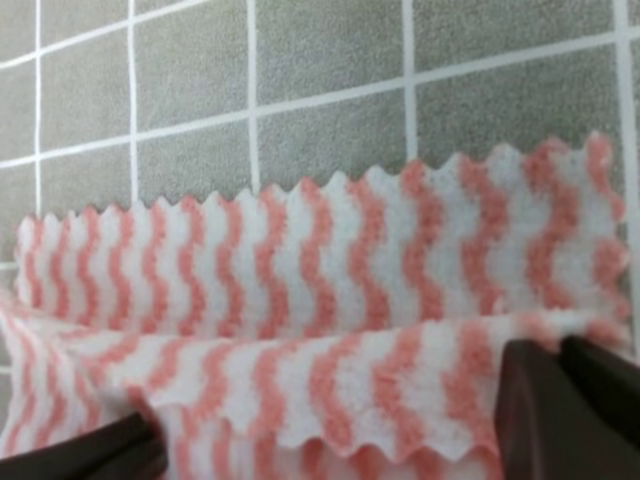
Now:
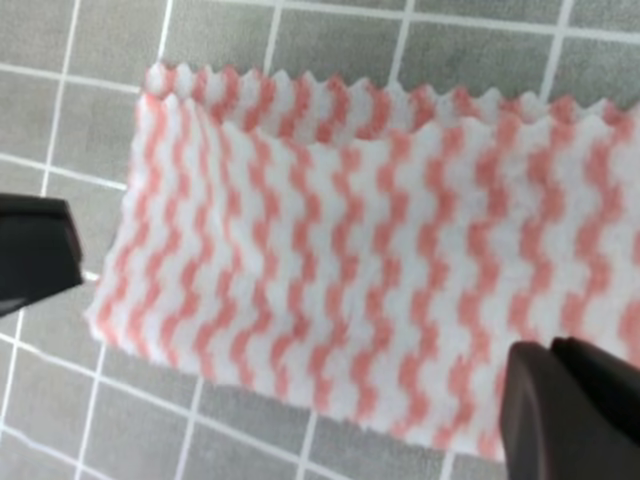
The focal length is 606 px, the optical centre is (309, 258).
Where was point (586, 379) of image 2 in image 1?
on the gripper
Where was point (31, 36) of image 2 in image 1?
out of view
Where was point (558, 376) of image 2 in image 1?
on the gripper
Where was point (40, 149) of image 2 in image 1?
out of view
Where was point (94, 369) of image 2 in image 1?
out of view
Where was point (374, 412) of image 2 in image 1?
out of view
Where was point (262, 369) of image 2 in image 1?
out of view
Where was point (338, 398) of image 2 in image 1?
out of view
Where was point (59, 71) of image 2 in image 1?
out of view
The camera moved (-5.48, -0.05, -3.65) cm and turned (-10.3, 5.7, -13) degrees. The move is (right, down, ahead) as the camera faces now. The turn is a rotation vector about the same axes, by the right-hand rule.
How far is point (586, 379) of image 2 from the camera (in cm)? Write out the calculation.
Match in image 1: it moves with the camera, so can't triangulate
Depth ≈ 9.8 cm
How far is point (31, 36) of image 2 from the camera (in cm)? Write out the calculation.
Match in image 1: out of view, so can't triangulate
Depth ≈ 26.9 cm
